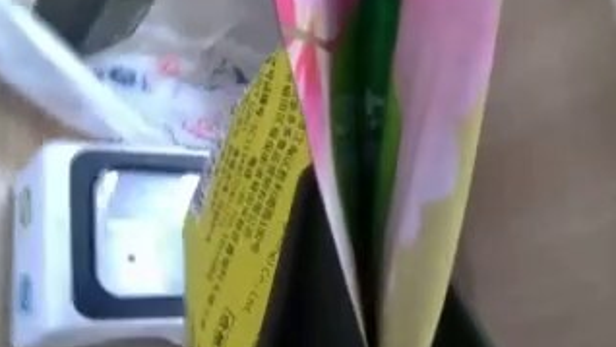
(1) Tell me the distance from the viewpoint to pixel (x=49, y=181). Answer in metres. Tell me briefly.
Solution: 0.274 m, roughly.
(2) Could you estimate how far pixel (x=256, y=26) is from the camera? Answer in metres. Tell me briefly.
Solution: I'd estimate 0.442 m.
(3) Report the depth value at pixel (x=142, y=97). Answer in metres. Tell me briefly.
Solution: Approximately 0.375 m.
